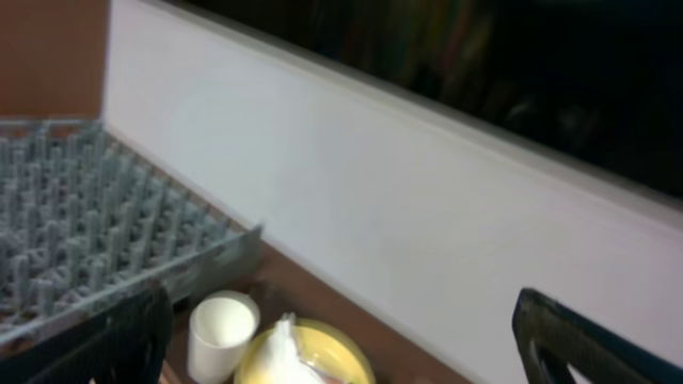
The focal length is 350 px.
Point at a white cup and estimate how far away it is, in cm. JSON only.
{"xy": [224, 318], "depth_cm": 43.0}
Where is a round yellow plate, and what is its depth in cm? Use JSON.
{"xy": [331, 351], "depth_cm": 52.7}
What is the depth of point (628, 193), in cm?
44.1
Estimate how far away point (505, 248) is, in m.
0.520
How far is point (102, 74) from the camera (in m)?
0.896
